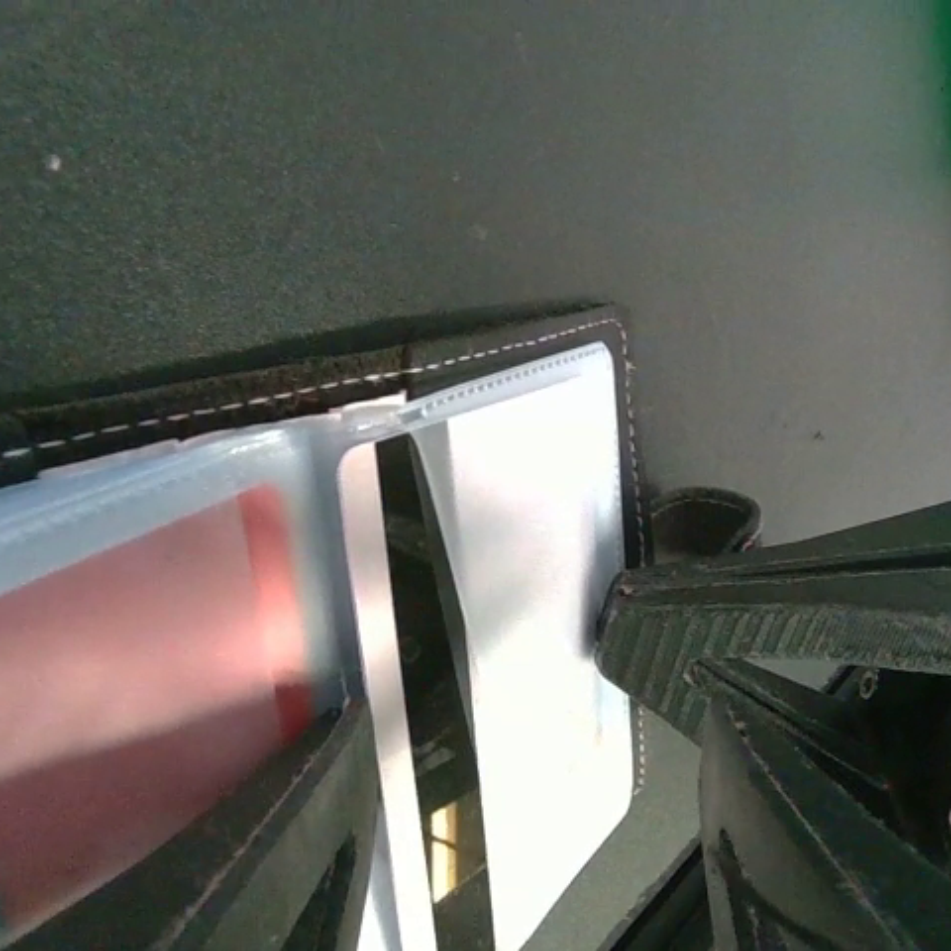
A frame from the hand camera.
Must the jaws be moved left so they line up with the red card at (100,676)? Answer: Yes.
